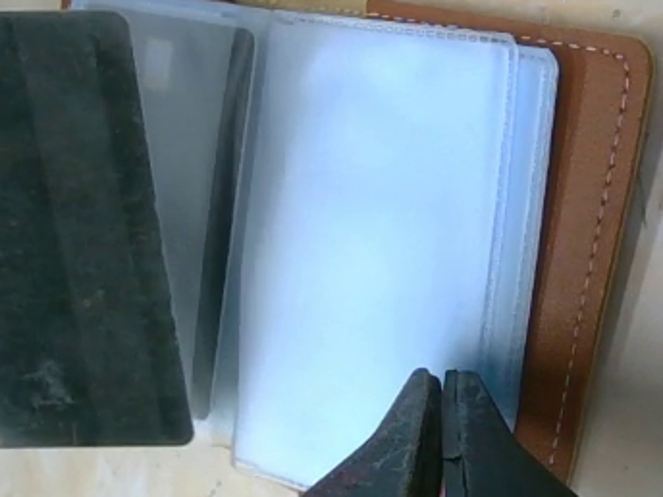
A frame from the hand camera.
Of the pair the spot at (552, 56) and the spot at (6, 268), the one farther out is the spot at (6, 268).
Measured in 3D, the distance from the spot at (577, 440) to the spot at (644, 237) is 4 cm.
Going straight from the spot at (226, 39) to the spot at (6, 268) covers 6 cm.
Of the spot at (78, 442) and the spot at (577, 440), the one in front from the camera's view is the spot at (577, 440).
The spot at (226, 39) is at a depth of 18 cm.
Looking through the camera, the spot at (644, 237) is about 13 cm away.
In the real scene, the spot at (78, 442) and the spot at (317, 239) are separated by 6 cm, point to point.
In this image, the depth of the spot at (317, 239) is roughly 17 cm.
